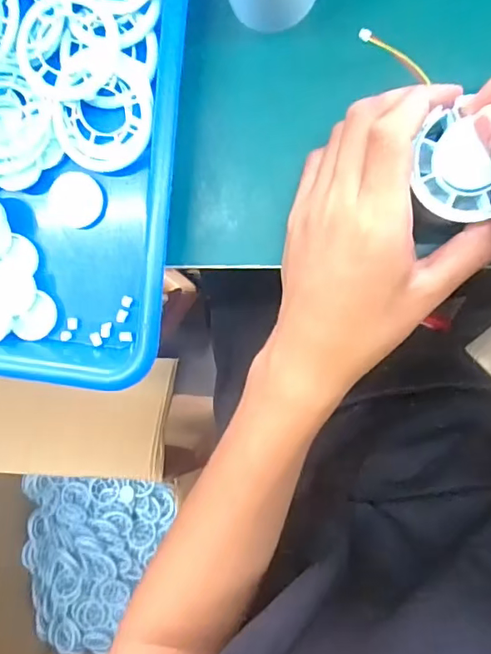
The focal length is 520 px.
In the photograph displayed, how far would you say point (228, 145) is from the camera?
0.994ft

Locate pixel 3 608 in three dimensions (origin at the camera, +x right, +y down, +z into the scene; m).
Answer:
(-0.426, 0.496, 0.916)

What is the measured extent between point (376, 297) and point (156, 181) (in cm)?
13.2

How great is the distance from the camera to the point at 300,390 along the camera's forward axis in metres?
0.27

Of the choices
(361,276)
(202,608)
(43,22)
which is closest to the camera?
(361,276)

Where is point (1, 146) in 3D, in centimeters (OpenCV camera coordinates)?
(-14.0, -10.4, 29.9)

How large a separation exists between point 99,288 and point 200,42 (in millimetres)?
154

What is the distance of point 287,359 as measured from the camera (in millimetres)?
273

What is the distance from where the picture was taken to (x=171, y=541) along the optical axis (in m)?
0.33

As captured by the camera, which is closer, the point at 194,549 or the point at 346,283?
the point at 346,283

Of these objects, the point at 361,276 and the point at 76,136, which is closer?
the point at 361,276

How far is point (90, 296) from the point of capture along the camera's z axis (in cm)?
31.5

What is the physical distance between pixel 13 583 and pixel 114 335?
0.86 meters

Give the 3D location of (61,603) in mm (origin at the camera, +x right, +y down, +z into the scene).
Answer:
(-359, 541, 1016)

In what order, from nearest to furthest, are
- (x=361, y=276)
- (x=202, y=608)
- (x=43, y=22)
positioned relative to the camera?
(x=361, y=276) < (x=43, y=22) < (x=202, y=608)

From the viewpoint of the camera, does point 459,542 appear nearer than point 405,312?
No

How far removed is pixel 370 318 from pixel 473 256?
5.8 cm

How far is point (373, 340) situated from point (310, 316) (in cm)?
3.3

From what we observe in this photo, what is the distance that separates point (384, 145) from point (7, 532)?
969 millimetres

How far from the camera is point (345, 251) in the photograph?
24.2 cm

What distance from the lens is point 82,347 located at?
12.67 inches

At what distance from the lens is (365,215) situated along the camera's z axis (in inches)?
9.24

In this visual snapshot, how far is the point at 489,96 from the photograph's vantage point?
0.22 m
